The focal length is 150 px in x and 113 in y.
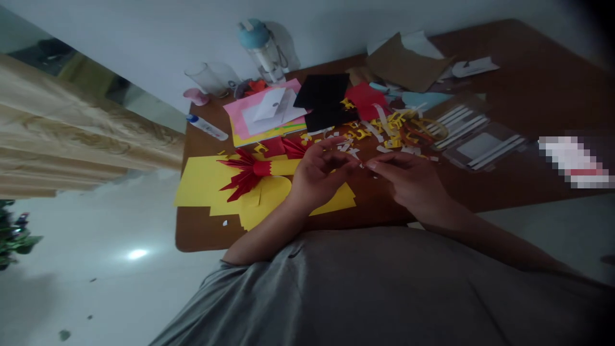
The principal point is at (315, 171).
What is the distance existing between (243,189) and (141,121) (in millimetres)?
724

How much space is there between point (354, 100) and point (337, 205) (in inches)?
15.94

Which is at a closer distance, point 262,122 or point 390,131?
point 390,131

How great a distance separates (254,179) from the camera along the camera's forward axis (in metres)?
0.418

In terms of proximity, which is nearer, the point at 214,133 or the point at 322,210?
the point at 322,210

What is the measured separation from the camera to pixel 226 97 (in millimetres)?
593

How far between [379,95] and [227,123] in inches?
22.25

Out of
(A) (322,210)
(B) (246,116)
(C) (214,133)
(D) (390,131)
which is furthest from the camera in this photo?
(B) (246,116)

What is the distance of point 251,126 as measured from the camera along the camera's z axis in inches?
20.08

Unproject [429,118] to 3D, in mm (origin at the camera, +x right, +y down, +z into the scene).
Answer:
(300, -187, 399)

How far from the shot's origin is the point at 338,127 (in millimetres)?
450

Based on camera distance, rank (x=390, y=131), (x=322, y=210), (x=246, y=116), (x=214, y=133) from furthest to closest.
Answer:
(x=246, y=116)
(x=214, y=133)
(x=390, y=131)
(x=322, y=210)

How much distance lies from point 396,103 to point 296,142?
0.330 meters

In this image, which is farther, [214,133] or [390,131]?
[214,133]

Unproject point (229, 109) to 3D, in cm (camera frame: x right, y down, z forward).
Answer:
(-30.7, -29.2, 53.5)

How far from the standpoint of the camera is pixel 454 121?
15.11 inches

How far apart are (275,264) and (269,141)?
405mm

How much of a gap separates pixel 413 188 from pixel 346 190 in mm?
180

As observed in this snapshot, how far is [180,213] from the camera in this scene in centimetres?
44.3

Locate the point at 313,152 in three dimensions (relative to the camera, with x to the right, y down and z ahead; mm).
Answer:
(-4, -40, 227)

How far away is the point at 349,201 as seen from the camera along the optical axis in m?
0.374

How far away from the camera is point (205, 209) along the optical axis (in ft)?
1.419

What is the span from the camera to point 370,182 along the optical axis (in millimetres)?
399
